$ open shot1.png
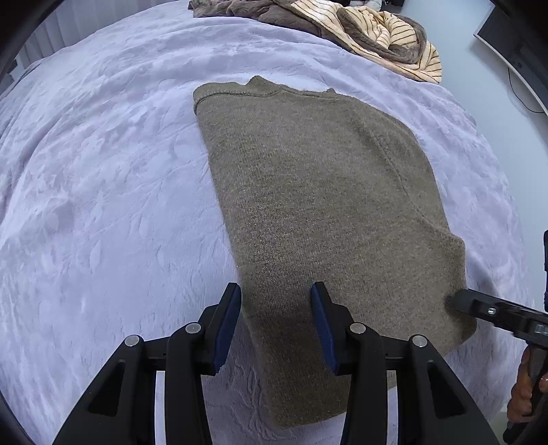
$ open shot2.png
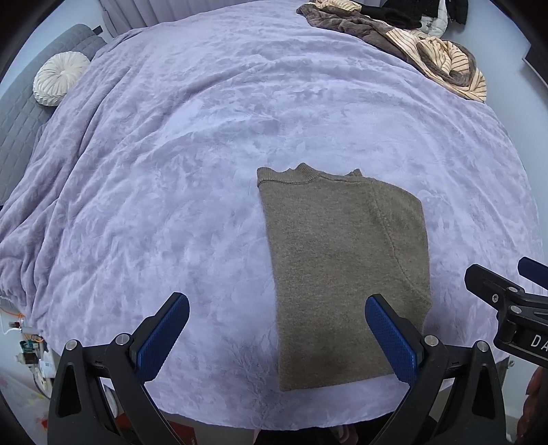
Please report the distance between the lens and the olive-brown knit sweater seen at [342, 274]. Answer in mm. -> 249 millimetres
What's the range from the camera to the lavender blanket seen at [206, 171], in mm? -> 343 millimetres
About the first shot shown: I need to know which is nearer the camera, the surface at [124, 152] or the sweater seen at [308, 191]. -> The sweater seen at [308, 191]
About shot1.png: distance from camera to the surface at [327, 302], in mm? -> 94 millimetres
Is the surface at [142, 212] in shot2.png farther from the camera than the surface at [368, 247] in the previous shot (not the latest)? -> Yes
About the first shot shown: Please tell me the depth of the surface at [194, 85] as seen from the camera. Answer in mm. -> 213 millimetres
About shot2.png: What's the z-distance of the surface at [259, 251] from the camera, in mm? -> 296 millimetres
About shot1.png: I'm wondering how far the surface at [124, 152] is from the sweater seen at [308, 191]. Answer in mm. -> 198 millimetres
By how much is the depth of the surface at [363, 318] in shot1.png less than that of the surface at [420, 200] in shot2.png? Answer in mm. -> 174 millimetres
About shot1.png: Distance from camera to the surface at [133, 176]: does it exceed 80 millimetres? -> Yes
